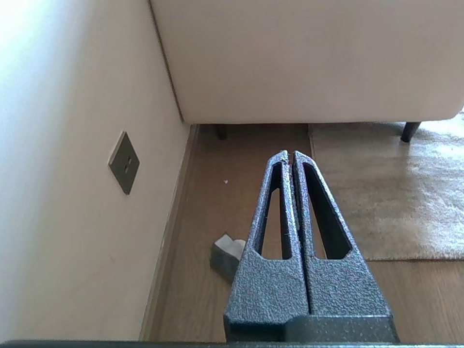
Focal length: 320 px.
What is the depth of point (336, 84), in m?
0.864
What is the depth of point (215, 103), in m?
0.912
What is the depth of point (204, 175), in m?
1.028
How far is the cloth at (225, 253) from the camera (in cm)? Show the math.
Actual span ≈ 9.8 cm
Edge pixels: (218, 273), (231, 238)
Span in the image = √((231 - 218)² + (273 - 238)²) = 37 px
Depth = focal length · actual span / span in the image = 320 · 9.8 / 37 = 84.8 cm
